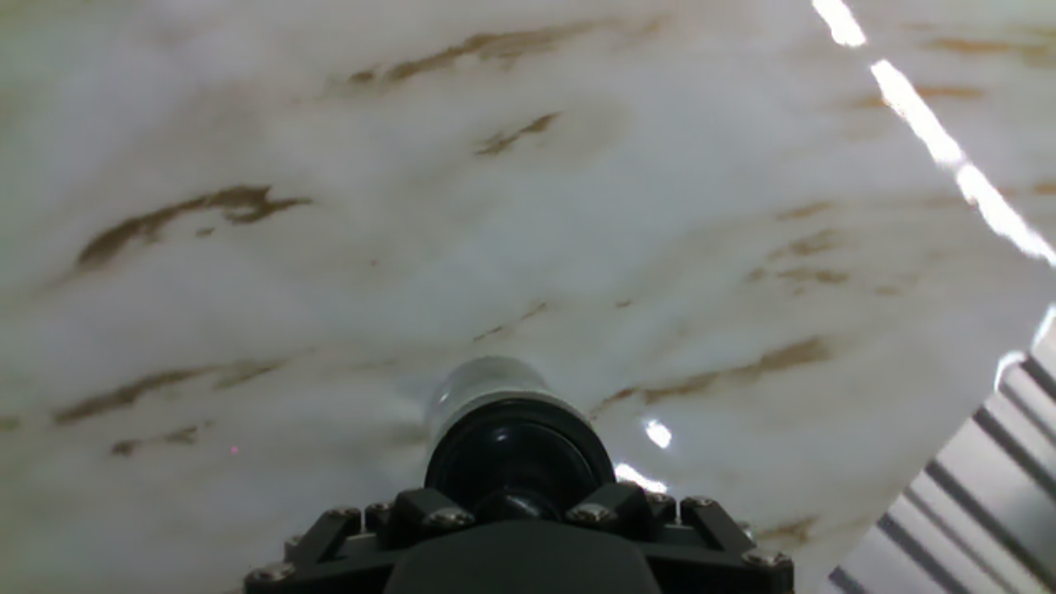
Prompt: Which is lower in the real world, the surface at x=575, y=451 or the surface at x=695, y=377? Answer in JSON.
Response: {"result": "surface at x=695, y=377"}

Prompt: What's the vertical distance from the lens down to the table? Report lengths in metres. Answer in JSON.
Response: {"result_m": 0.366}

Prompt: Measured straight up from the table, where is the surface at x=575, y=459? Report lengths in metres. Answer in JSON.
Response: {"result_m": 0.155}

